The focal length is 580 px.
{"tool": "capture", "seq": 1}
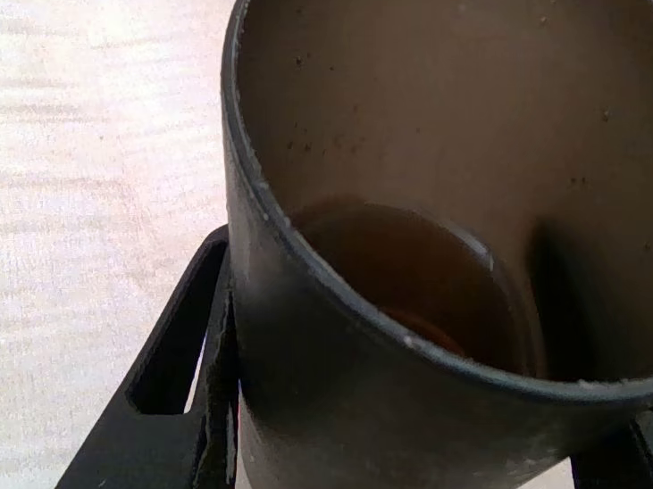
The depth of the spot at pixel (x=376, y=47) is 96mm.
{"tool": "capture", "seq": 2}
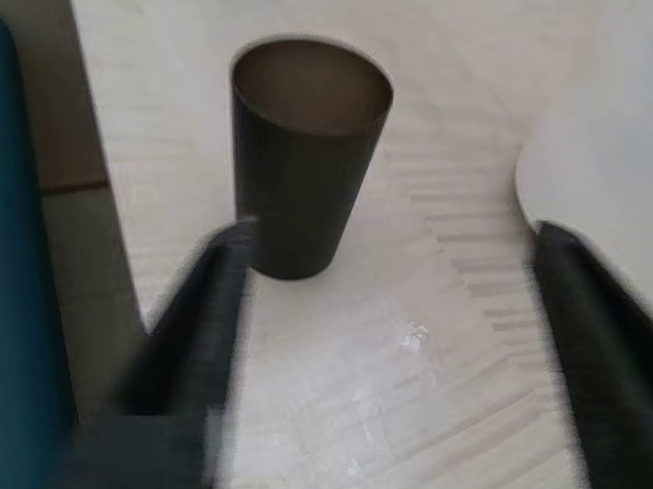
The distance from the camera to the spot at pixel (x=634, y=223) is 313mm.
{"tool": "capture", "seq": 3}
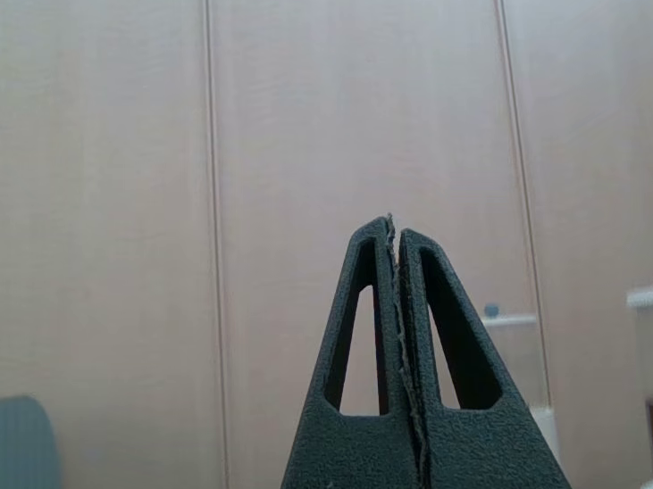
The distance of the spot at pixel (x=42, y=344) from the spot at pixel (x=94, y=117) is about 555mm.
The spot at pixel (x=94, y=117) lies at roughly 1434mm from the camera.
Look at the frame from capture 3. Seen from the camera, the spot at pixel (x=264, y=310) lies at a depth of 1434mm.
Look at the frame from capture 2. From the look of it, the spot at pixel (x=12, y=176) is 752mm from the camera.
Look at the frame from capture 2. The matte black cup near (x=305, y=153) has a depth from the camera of 260mm.
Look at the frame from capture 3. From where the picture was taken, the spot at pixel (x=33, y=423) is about 1188mm away.
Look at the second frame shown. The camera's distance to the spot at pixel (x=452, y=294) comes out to 359mm.
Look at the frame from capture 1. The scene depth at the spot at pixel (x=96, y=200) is 186mm.
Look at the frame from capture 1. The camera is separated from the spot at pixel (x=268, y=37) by 79mm.
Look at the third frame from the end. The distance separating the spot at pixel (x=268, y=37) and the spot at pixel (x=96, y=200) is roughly 126mm.
